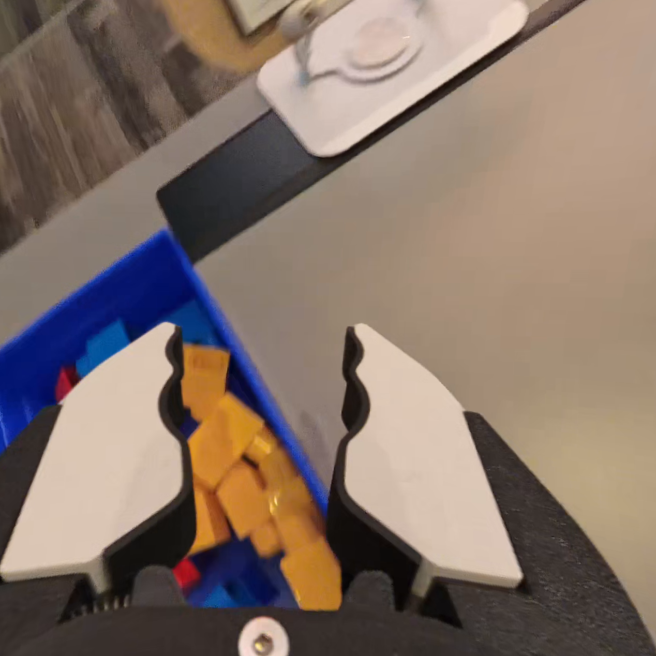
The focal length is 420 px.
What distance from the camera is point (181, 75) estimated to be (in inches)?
64.73

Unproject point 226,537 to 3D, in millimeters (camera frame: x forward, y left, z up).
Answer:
(301, 79, -161)

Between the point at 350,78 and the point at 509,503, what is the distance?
18.05 inches

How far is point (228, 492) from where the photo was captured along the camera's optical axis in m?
0.292

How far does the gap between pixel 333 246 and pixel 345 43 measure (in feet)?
0.756

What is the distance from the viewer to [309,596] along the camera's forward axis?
0.233m

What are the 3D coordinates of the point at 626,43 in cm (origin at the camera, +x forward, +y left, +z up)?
(39.6, -23.6, 22.9)

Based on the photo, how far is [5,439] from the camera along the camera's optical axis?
0.292 m

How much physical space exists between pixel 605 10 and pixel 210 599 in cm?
57.0

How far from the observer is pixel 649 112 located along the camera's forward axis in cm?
37.0

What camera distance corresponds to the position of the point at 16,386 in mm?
323

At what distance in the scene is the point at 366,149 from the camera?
417 millimetres

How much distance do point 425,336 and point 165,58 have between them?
191.9 centimetres

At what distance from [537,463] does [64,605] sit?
308 mm

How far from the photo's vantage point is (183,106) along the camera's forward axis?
1575 millimetres

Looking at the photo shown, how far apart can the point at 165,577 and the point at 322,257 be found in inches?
13.59

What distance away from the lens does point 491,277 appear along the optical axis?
34.9cm

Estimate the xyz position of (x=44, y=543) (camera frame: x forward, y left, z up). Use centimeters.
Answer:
(5.6, 4.3, -3.3)
